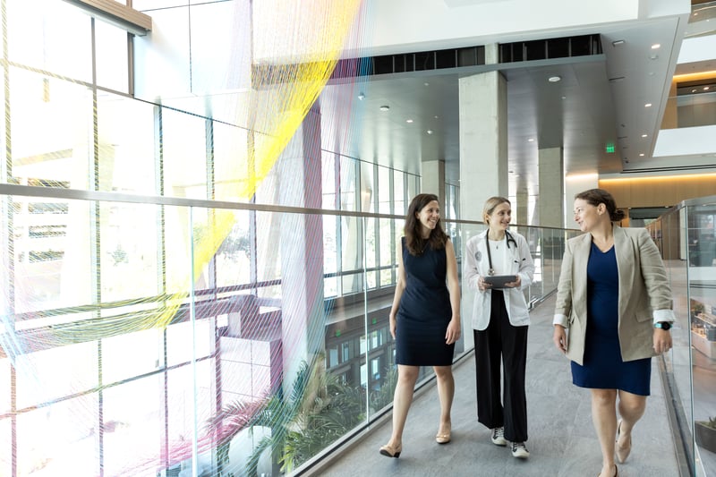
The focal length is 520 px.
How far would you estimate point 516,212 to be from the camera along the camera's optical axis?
29.2m

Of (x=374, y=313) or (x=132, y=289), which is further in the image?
(x=374, y=313)

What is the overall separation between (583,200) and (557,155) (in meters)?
16.6

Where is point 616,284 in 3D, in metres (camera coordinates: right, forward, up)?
(1.32, 2.67, -0.23)

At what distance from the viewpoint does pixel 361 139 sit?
16844 millimetres

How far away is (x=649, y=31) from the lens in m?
8.22

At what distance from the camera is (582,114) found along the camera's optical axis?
1345cm

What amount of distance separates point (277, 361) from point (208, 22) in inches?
312

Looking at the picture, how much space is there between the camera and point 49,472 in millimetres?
1992

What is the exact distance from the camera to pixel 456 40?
28.7 ft

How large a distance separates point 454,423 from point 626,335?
61.3 inches

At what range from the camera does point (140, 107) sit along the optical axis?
418 inches

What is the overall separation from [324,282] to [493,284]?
2.09 m

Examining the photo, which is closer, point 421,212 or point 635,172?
point 421,212

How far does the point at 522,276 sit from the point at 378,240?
1.81m

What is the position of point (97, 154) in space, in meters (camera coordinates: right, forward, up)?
(-5.38, 10.79, 1.73)

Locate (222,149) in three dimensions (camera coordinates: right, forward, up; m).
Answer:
(-2.73, 10.52, 1.78)

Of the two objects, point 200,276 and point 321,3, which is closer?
point 200,276

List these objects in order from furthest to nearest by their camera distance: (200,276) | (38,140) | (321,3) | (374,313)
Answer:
(38,140)
(321,3)
(374,313)
(200,276)

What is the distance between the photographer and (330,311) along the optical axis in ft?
14.3

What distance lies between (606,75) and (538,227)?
320 cm

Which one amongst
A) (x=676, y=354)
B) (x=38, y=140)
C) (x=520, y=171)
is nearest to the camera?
(x=676, y=354)

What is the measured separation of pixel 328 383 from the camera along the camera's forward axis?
4.28 metres
